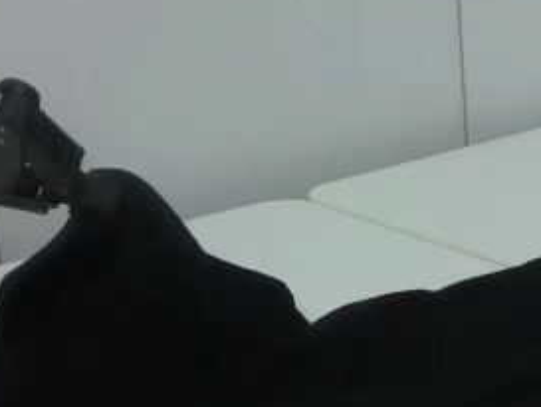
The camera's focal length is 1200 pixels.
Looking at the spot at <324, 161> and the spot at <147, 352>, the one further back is the spot at <324, 161>.
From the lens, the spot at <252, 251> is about 753 mm away.
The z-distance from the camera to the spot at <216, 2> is 871 mm.
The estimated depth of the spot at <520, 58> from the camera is 989 mm.
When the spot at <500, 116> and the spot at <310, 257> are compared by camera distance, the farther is the spot at <500, 116>.
